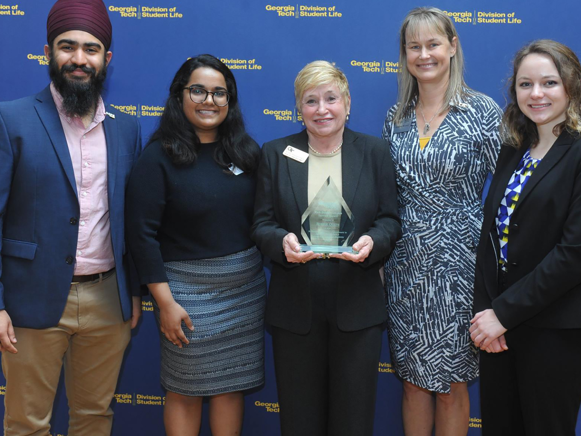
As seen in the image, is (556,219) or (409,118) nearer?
(556,219)

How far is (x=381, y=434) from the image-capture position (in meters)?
3.14

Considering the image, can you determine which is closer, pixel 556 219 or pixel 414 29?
pixel 556 219

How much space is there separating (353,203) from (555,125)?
0.79 m

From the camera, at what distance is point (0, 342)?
2157mm

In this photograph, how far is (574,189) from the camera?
1.80m

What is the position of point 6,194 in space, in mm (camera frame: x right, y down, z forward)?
(-1124, -95, 2126)

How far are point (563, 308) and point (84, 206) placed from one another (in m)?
1.88

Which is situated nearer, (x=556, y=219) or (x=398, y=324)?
(x=556, y=219)

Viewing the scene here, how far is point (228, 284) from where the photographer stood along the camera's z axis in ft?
7.93

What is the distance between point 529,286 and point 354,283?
26.0 inches

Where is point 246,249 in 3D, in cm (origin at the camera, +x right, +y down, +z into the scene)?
(-20, 14, 245)

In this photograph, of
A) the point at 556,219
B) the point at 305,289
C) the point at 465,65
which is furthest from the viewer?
the point at 465,65

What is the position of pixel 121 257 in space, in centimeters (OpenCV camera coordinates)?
(-74, 17, 234)

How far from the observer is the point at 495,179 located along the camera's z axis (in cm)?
212

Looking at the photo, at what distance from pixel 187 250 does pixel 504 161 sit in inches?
54.2

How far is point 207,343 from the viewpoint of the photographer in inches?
94.5

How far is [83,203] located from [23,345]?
2.09 ft

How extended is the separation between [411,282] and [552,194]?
2.50ft

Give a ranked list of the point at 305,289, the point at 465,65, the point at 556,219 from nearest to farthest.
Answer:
the point at 556,219 → the point at 305,289 → the point at 465,65

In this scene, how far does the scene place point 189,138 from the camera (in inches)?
92.8

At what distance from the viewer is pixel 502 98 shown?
290 centimetres

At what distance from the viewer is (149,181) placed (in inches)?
90.5
